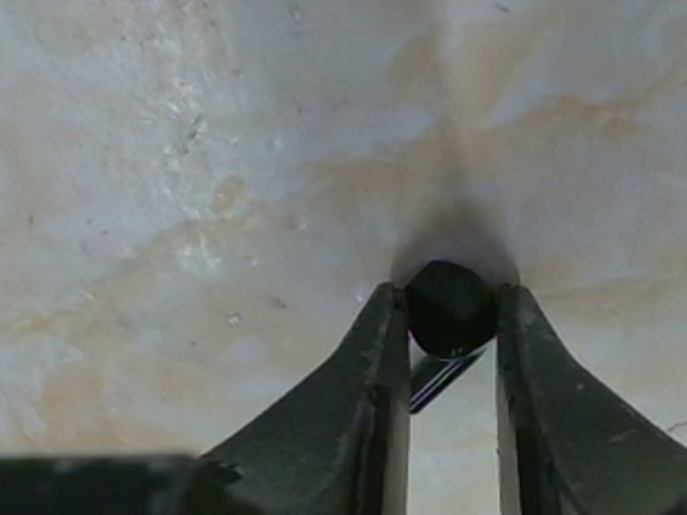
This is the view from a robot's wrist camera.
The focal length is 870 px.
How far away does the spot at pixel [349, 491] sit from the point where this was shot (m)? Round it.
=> Depth: 0.07 m.
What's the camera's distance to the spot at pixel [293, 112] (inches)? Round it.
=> Maybe 5 in.
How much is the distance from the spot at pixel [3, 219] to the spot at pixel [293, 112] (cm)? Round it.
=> 6 cm
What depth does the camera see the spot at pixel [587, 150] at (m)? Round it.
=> 0.13 m or so.
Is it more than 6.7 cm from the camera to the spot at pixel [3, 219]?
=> Yes.
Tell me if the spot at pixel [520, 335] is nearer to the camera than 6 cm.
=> No.
